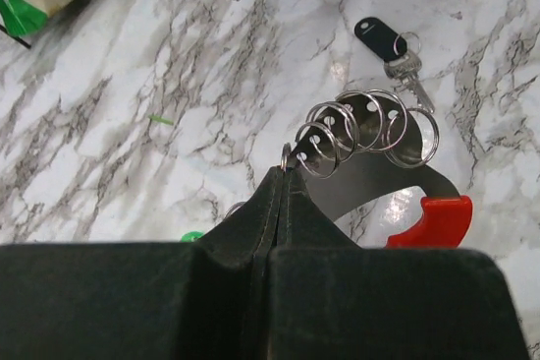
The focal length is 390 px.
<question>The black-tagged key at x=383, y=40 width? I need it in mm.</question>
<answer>Around 21 mm across.</answer>
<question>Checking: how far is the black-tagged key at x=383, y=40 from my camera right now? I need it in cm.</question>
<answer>The black-tagged key at x=383, y=40 sits about 27.8 cm away.</answer>
